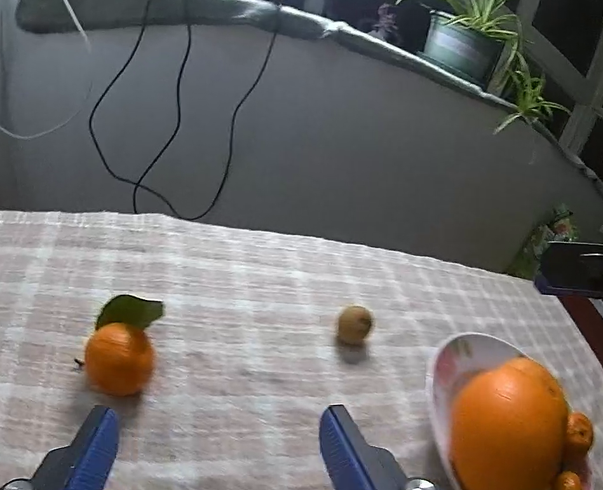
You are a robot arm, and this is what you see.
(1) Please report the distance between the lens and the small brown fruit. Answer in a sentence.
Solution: The camera depth at the small brown fruit is 26.1 cm.
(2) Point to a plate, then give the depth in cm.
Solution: (x=443, y=372), 24.4 cm
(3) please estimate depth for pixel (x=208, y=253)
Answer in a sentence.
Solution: The distance from the camera to pixel (x=208, y=253) is 29.5 cm.
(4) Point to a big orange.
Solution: (x=510, y=435)
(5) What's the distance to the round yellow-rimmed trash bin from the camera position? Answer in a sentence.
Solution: This image doesn't seem to have a round yellow-rimmed trash bin in it.
